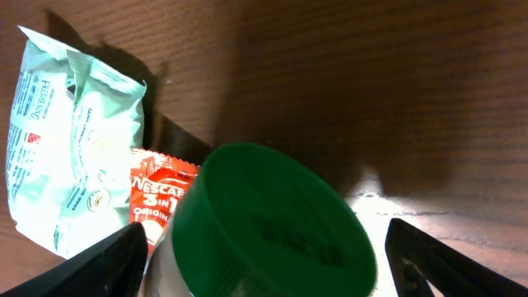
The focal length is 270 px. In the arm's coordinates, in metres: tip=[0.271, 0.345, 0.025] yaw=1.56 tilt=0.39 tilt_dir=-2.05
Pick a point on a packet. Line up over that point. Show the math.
Packet: at (76, 120)
Going straight down, the gripper lands at: (288, 201)
Gap right in the picture ≈ -0.098 m
Gap up in the picture ≈ 0.038 m
Picture right, in the arm's axes = (cos(yaw), sin(yaw)) = (cos(1.56), sin(1.56)) = (0.011, 1.000)
Picture up, in the arm's axes = (-sin(yaw), cos(yaw)) = (-1.000, 0.011)
Move = gap right · picture right + gap up · picture up = -0.098 · (0.011, 1.000) + 0.038 · (-1.000, 0.011) = (-0.039, -0.098) m
Goal = tip + move = (0.271, 0.345) + (-0.039, -0.098) = (0.232, 0.247) m
Distance to move = √((-0.039)² + (-0.098)²) = 0.105 m
Already lined up (within 0.02 m)? 0.105 ≥ 0.02, so no
